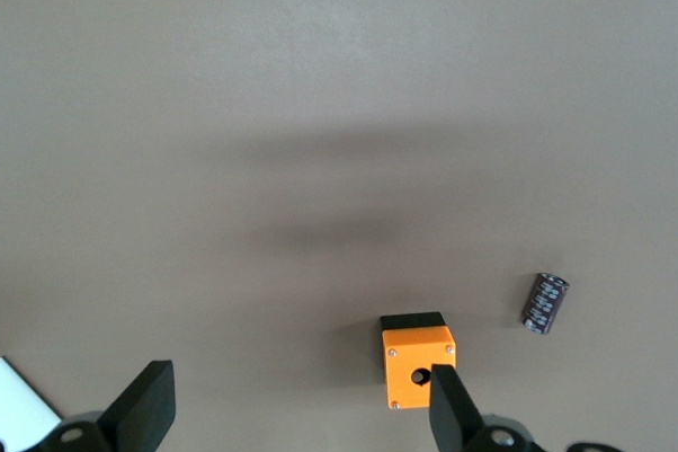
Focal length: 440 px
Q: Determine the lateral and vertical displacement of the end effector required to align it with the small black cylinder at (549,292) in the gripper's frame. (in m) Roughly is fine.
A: Right: 0.25 meters, then down: 0.06 meters
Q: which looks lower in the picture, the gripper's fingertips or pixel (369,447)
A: Pixel (369,447)
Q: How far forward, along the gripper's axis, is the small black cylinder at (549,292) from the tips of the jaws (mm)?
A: 298 millimeters
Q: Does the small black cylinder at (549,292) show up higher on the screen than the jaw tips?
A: Yes
